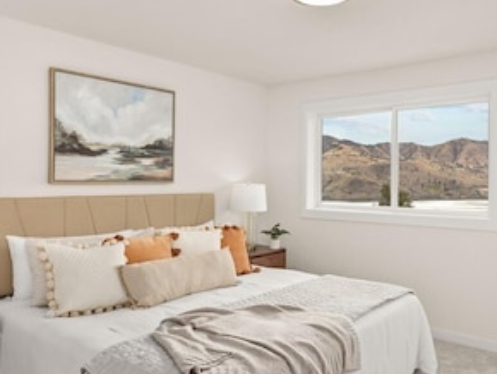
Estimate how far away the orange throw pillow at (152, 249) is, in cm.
300.4
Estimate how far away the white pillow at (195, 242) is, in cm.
328.9
